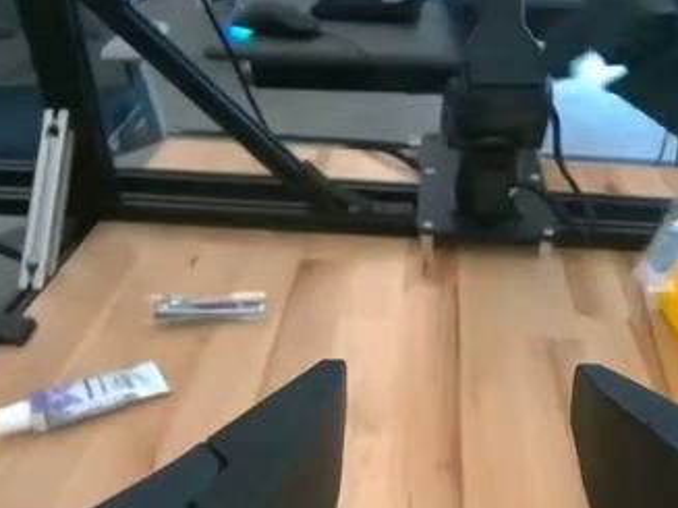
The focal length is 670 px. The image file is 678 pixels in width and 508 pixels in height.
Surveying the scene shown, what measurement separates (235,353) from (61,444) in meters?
0.124

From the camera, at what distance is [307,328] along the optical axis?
1.677ft

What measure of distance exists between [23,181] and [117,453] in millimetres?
360

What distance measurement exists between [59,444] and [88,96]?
296 mm

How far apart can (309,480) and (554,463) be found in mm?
360

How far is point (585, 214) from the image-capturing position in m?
0.615

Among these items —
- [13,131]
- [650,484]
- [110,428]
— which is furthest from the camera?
[13,131]

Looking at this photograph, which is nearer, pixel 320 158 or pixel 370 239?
pixel 370 239

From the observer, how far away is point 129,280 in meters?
0.567

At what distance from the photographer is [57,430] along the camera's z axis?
43.4 centimetres

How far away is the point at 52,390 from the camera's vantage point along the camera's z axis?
0.438 m

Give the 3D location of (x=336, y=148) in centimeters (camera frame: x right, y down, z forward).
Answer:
(0.0, -12.0, 77.3)

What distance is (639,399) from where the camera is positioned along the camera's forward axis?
0.085 metres

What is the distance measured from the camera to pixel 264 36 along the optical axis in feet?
2.997

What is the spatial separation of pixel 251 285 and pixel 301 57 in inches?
16.53

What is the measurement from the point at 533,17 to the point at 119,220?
0.544m

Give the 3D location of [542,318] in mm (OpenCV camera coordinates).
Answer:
(161, 51, 516)

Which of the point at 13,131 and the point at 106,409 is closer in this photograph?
the point at 106,409

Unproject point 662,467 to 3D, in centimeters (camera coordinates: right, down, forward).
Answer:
(3.6, 2.4, 7.2)

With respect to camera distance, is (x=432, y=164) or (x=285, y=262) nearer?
(x=285, y=262)

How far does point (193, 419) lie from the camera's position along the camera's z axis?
438mm

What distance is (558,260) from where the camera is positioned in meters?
0.583

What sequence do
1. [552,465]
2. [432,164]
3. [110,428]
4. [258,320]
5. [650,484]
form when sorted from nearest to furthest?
[650,484] < [552,465] < [110,428] < [258,320] < [432,164]
